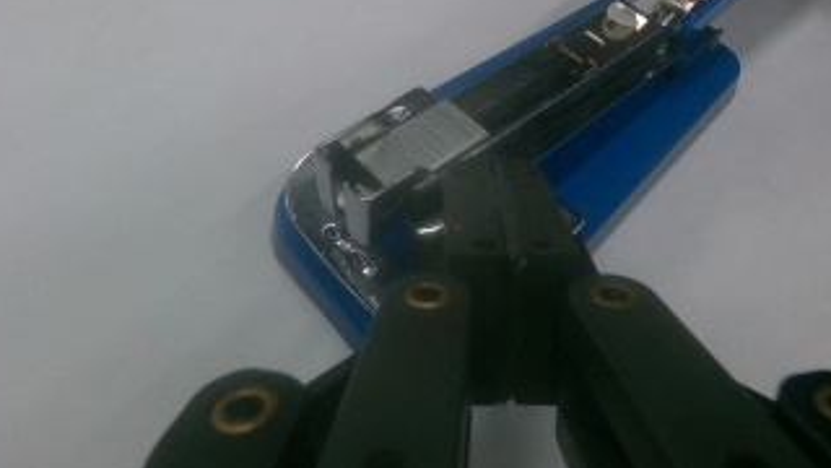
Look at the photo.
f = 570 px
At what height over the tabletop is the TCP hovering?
21 millimetres.
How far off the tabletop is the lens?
115 millimetres.
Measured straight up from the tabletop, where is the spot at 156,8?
0 millimetres.
